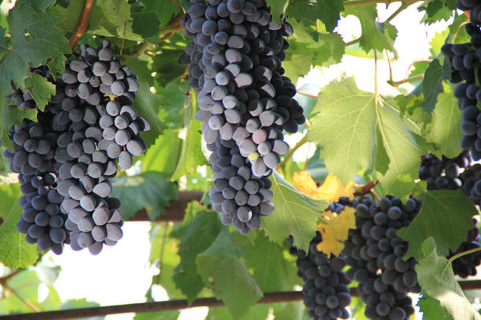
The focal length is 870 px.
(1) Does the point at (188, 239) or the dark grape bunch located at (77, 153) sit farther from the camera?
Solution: the point at (188, 239)
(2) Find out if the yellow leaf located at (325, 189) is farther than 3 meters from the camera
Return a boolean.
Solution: false
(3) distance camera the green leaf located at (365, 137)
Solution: about 1.26 meters
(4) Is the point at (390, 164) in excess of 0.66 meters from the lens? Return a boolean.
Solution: true
